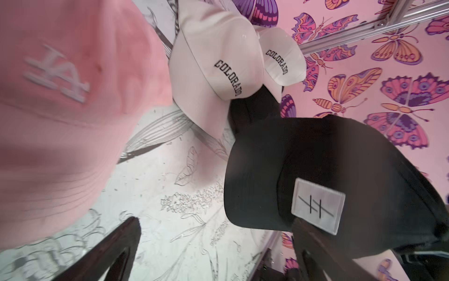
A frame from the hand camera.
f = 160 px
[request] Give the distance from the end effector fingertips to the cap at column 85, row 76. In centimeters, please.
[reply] Around 12.9 centimeters, I'd say.
